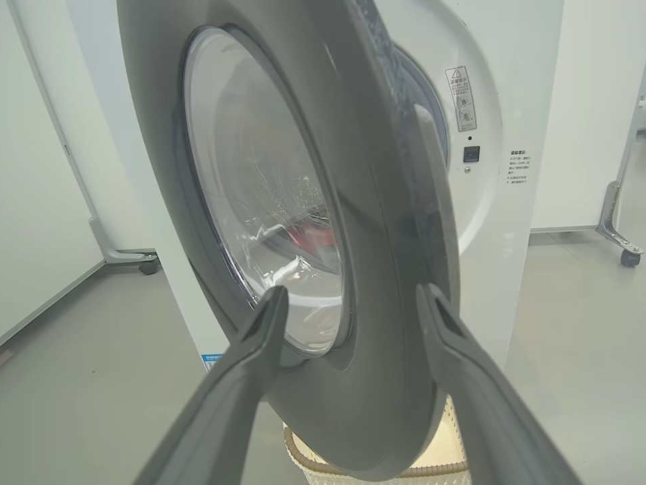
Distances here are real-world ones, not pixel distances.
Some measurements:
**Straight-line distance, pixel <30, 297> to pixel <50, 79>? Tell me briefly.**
Roughly 55.3 centimetres.

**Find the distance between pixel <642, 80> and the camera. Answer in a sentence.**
The depth is 82.1 centimetres.

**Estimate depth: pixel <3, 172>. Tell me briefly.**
78.5 centimetres or so.

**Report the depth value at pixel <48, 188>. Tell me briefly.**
89.7 centimetres from the camera.

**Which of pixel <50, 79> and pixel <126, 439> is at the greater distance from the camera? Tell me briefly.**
Pixel <50, 79>, by depth.

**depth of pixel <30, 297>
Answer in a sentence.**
The depth is 84.6 centimetres.

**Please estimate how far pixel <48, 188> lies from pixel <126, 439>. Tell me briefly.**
roughly 70.3 centimetres

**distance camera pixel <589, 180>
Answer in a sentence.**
It's 95.8 centimetres away.

